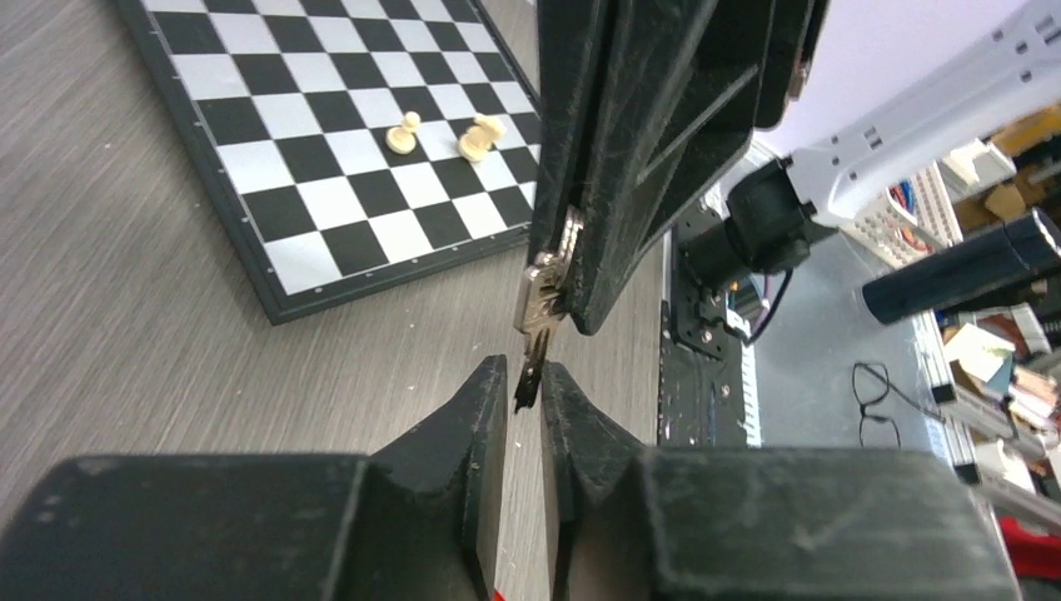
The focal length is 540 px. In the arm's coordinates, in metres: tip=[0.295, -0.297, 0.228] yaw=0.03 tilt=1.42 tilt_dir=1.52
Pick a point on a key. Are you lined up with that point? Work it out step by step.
Key: pixel (539, 316)
Where the gripper would land if it went straight down: (518, 368)
Gap right in the picture ≈ -0.008 m, ignoring height (the point only appears right of the landing spot because of the viewpoint)
Gap up in the picture ≈ 0.002 m
Picture right, in the arm's axes = (cos(yaw), sin(yaw)) = (cos(0.03), sin(0.03)) = (1.000, 0.030)
Picture up, in the arm's axes = (-sin(yaw), cos(yaw)) = (-0.030, 1.000)
Move = gap right × picture right + gap up × picture up = -0.008 × (1.000, 0.030) + 0.002 × (-0.030, 1.000) = (-0.008, 0.002) m
Target = tip + move = (0.295, -0.297) + (-0.008, 0.002) = (0.287, -0.295) m
Length of the move = √((-0.008)² + 0.002²) = 0.008 m
Lined up (within 0.02 m)? 0.008 < 0.02, so yes
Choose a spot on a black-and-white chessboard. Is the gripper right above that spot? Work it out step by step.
Black-and-white chessboard: pixel (293, 75)
Where the gripper would land if it went straight down: (518, 368)
Gap right in the picture ≈ -0.092 m
Gap up in the picture ≈ 0.276 m
Picture right, in the arm's axes = (cos(yaw), sin(yaw)) = (cos(0.03), sin(0.03)) = (1.000, 0.030)
Picture up, in the arm's axes = (-sin(yaw), cos(yaw)) = (-0.030, 1.000)
Move = gap right × picture right + gap up × picture up = -0.092 × (1.000, 0.030) + 0.276 × (-0.030, 1.000) = (-0.100, 0.273) m
Target = tip + move = (0.295, -0.297) + (-0.100, 0.273) = (0.195, -0.024) m
Length of the move = √((-0.100)² + 0.273²) = 0.291 m
Lined up (within 0.02 m)? 0.291 ≥ 0.02, so no
